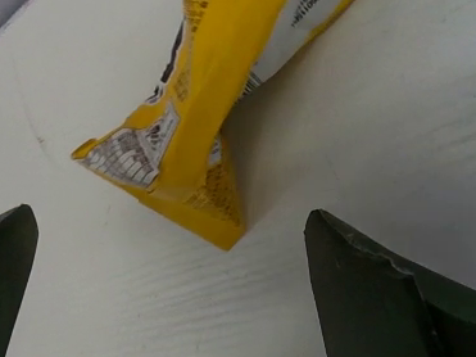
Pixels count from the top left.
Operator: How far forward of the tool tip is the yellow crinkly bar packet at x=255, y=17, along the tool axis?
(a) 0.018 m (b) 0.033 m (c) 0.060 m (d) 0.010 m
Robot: b
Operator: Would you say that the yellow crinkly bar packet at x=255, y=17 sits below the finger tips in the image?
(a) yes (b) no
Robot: b
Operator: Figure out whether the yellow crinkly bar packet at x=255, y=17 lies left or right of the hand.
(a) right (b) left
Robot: a
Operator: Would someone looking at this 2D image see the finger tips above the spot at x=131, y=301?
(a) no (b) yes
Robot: b
